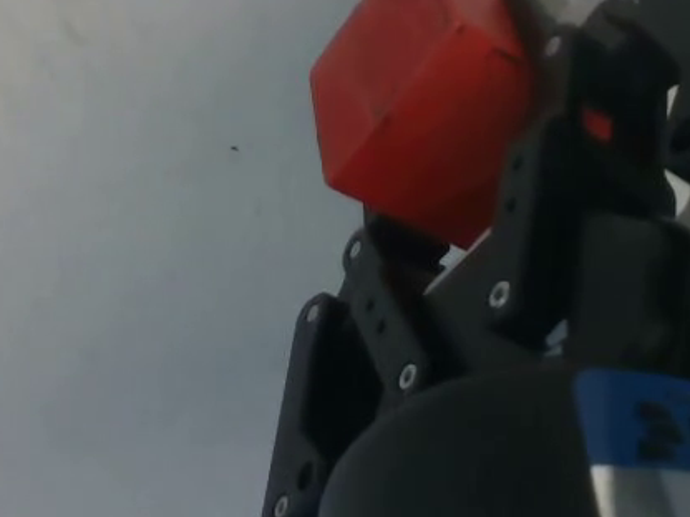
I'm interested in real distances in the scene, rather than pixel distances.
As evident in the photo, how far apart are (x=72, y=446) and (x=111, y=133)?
20.3 centimetres

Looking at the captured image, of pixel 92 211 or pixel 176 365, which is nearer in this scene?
pixel 92 211

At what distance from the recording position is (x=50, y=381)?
1.619ft

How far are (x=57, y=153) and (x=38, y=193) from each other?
2.3 cm

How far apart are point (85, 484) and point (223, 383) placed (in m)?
0.111

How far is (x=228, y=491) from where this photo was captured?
560mm

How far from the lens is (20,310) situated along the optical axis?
45.9cm

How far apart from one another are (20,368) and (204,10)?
0.215 m

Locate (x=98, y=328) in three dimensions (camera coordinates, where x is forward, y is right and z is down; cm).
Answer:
(47.0, -11.4, 3.3)

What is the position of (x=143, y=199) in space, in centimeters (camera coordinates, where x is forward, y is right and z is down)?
(42.0, -8.4, -2.5)

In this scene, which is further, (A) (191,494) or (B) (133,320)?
(A) (191,494)

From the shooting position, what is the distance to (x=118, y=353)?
1.581 feet

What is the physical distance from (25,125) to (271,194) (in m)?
0.100

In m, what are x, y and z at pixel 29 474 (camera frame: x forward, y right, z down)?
(0.542, -0.167, 0.115)

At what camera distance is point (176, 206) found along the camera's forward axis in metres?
0.423

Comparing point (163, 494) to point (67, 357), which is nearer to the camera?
point (67, 357)

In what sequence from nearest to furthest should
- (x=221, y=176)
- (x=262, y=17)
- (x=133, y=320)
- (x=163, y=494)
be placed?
(x=262, y=17) → (x=221, y=176) → (x=133, y=320) → (x=163, y=494)

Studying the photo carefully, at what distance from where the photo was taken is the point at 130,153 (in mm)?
403

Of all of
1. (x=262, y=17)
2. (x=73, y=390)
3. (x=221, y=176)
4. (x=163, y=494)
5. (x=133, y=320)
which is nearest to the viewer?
(x=262, y=17)

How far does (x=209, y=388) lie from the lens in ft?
1.648

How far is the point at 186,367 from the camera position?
0.491 metres

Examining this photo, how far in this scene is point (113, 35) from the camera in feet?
1.204

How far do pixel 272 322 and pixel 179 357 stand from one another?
5.0 cm
